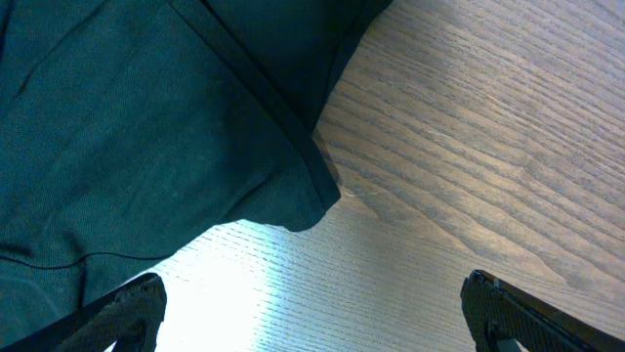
**Question:** camera view, up or down, to get the fingers pointed at the T-shirt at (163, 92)
Return JSON.
**Answer:** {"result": "up"}

**Question:** Measured only along the gripper's pointing direction, how far away from the fingertips is the T-shirt in centimetres? Return JSON.
**Answer:** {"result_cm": 11.1}

**Question:** Which way is the T-shirt, left or right of the gripper jaws? Return JSON.
**Answer:** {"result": "left"}

